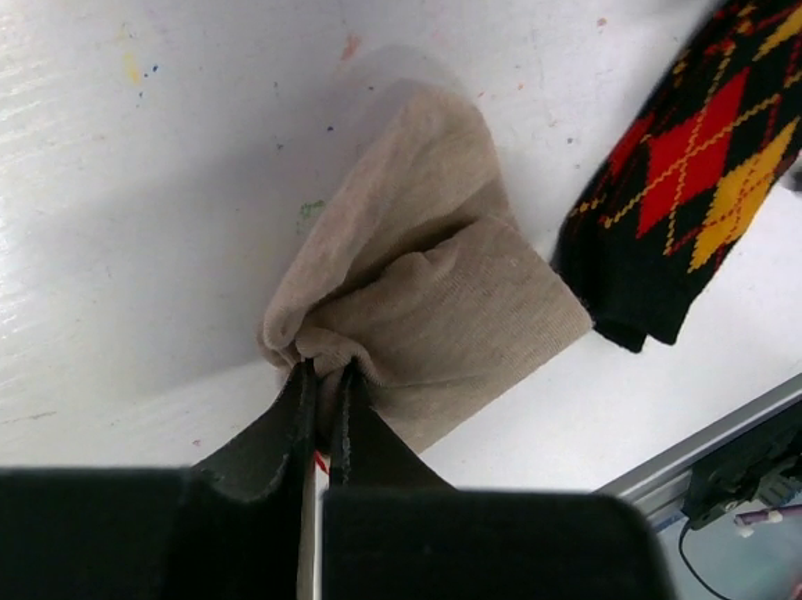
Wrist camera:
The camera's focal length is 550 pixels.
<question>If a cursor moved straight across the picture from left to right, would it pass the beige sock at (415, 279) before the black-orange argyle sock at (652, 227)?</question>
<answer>yes</answer>
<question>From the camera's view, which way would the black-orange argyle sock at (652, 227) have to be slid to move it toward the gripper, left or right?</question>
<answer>left</answer>
